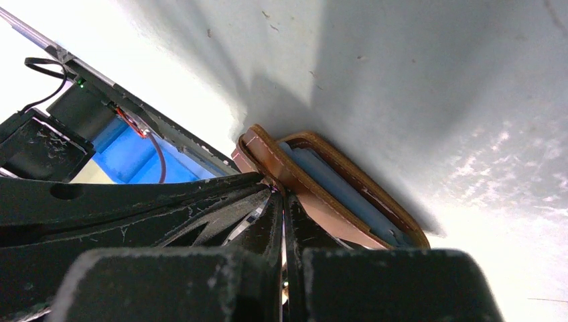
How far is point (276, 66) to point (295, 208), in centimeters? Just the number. 5.6
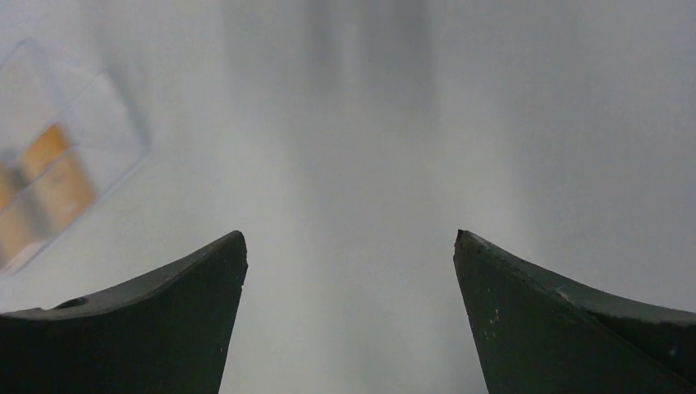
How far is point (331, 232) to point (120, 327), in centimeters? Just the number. 18.5
